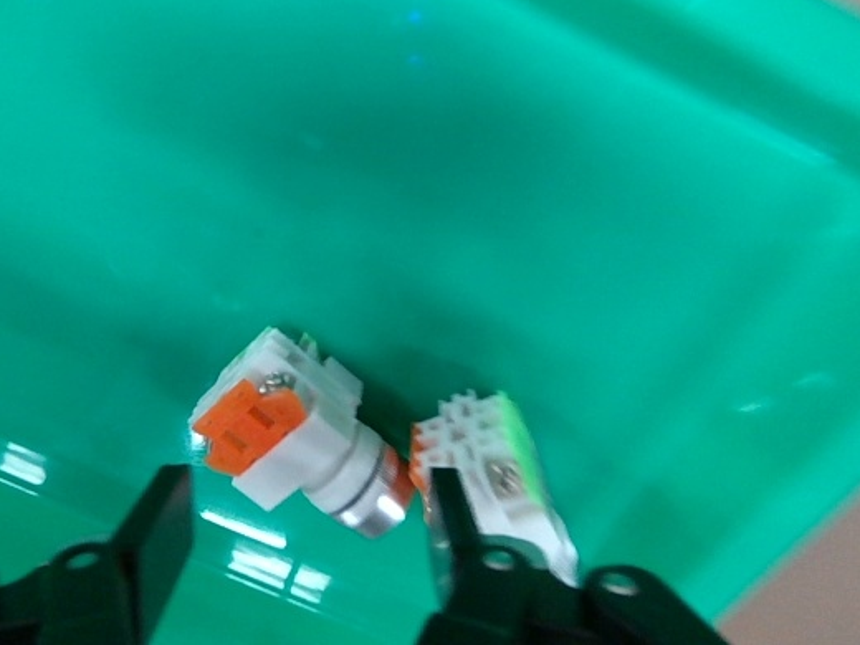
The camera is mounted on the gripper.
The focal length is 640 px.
Calculate the gripper-frame translation, excluding approach, that aligns the gripper with the green tray at pixel (157, 106). Reply in plain English.
I'd say 41 mm to the left and 101 mm up.

remaining end effector advance to the green tray at pixel (157, 106)? Reply in plain English.
17 mm or so.

